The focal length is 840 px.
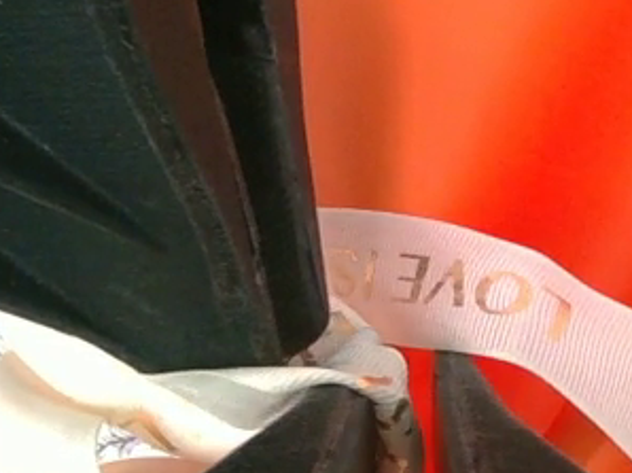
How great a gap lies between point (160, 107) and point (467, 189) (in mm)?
112

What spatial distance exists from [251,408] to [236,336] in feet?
0.04

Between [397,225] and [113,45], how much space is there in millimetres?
77

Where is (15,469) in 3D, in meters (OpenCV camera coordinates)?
(-0.082, 0.065, 0.239)

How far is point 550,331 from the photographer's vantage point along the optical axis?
0.14 meters

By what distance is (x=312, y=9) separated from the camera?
199 mm

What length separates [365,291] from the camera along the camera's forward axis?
149 mm

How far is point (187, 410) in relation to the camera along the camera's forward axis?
5.09 inches

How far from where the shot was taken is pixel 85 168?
0.331 ft

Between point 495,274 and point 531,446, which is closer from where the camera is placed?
point 531,446

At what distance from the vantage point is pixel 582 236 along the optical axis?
0.627ft

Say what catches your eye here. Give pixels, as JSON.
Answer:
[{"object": "thin orange paper", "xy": [580, 28]}]

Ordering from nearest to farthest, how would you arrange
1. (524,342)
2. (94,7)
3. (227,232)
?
(94,7), (227,232), (524,342)

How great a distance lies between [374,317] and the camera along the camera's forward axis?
14.7cm

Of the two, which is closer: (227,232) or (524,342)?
(227,232)

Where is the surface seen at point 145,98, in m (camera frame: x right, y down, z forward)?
(-0.018, -0.014, 0.090)

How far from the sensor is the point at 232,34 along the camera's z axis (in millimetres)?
109
